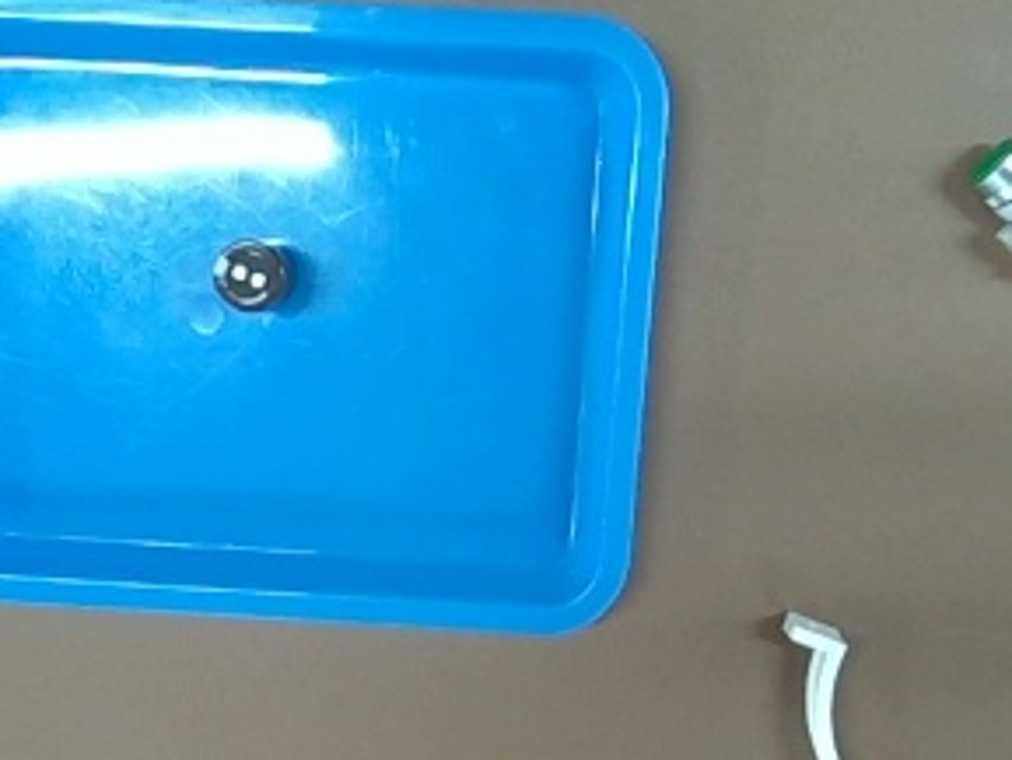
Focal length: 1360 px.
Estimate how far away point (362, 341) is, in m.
0.613
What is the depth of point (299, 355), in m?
0.616
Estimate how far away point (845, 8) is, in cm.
57.6
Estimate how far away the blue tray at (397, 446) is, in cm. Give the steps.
Actual size ~ 26.2 cm
Edges: (245, 612), (279, 0)
Size in pixels = sqrt((279 - 245)**2 + (612 - 0)**2) = 613 px
Distance from the camera = focal length * actual size / size in pixels = 1360 * 26.2 / 613 = 58.1 cm
